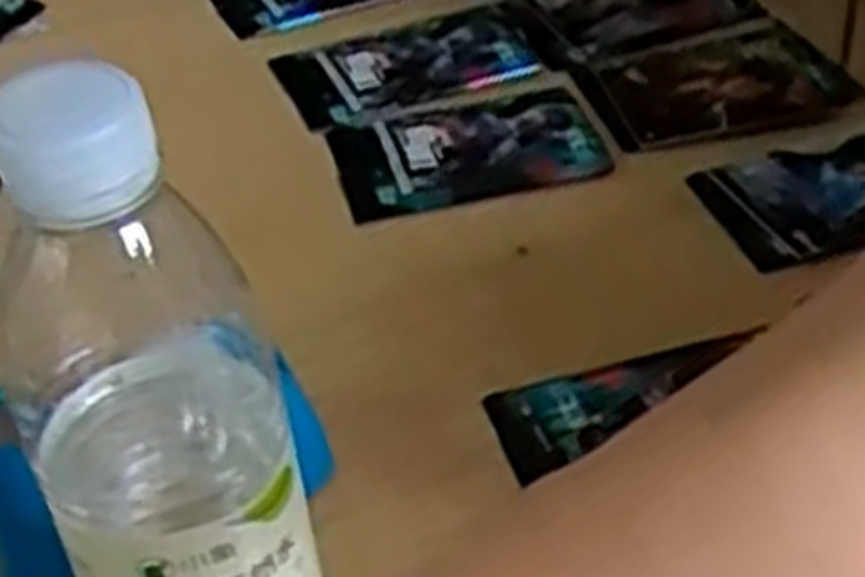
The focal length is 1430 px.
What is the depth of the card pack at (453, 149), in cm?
66.2
